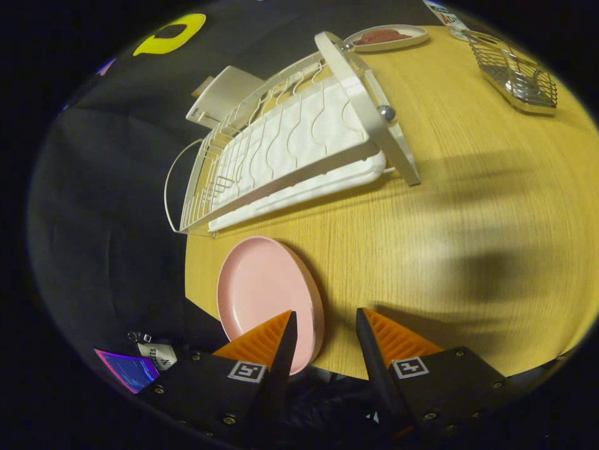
Of the pink plate at (261, 290) and the table at (483, 219), the one with the larger depth is the pink plate.
Of the spot at pixel (407, 106) and the spot at pixel (442, 264), the one with the larger depth is the spot at pixel (407, 106).
Of the spot at pixel (271, 207) and the spot at pixel (318, 193), the one with the larger depth is the spot at pixel (271, 207).
Ranking the spot at pixel (342, 121) and the spot at pixel (360, 226) by depth, the farther comes out as the spot at pixel (342, 121).
Straight-line distance, the pink plate at (261, 290) to the spot at pixel (329, 290): 109 mm.
The camera's distance to the spot at pixel (329, 290) comes out to 197 mm.
The real-world distance between the spot at pixel (360, 226) and the spot at pixel (271, 207) is approximately 114 mm.
